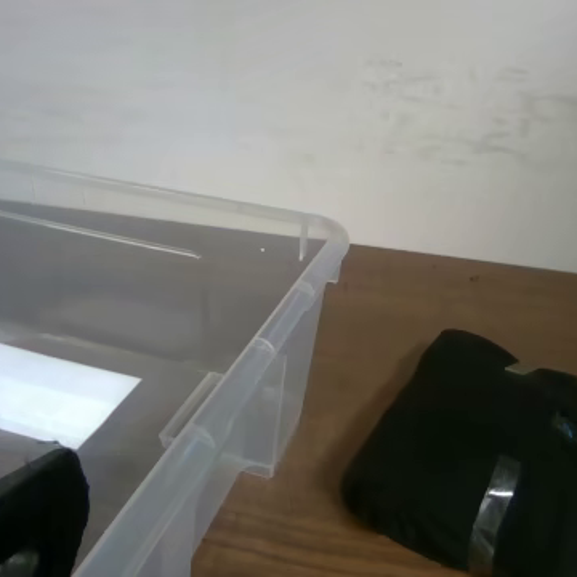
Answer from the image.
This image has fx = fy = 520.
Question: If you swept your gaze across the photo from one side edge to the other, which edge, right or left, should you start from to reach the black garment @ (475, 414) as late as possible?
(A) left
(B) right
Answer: A

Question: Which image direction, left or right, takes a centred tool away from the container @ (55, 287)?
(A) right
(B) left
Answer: A

